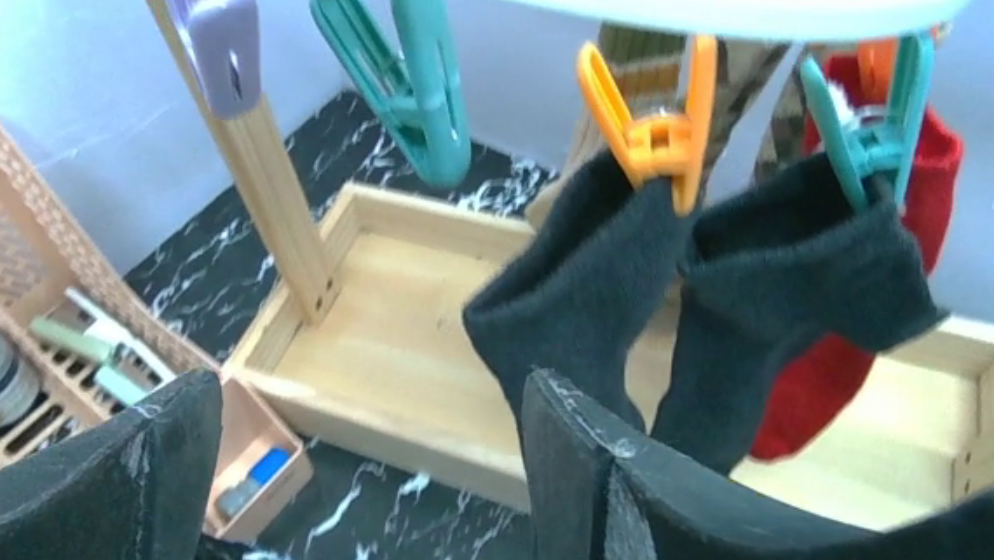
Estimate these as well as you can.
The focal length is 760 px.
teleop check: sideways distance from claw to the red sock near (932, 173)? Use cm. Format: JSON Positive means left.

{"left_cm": -17.6}

